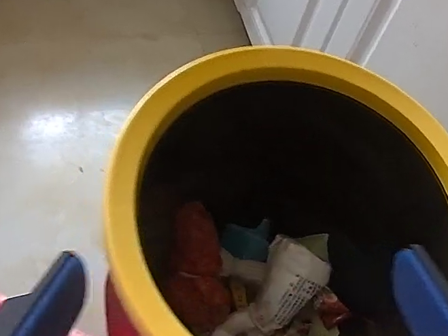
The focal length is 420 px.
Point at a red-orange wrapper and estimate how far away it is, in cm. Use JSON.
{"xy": [193, 253], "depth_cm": 37.8}
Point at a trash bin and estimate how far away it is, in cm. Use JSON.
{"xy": [125, 151], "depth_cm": 24.5}
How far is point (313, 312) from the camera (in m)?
0.392
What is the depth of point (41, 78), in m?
0.918
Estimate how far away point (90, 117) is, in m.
0.883
